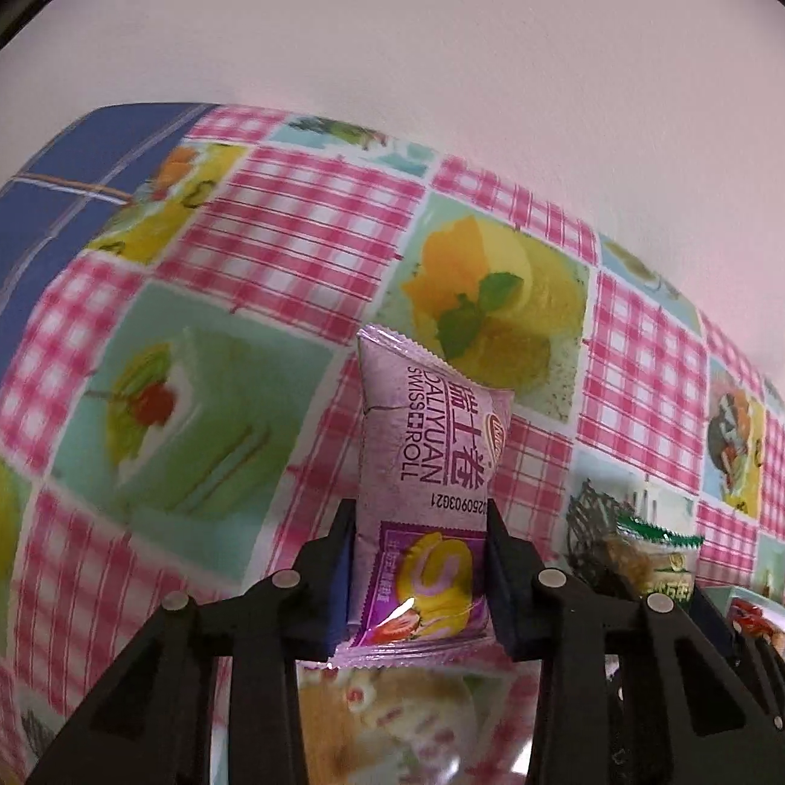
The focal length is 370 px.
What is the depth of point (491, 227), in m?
0.200
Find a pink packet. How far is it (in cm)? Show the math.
Position in the image: (433, 432)
Opposite edges: (358, 492), (487, 498)
Apparent size = sqrt((487 - 358)^2 + (498 - 492)^2) = 129 px
Real size ≈ 3.4 cm
Distance = focal length * real size / apparent size = 370 * 3.4 / 129 = 9.8 cm
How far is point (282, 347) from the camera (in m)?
0.156
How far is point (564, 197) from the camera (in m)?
0.217
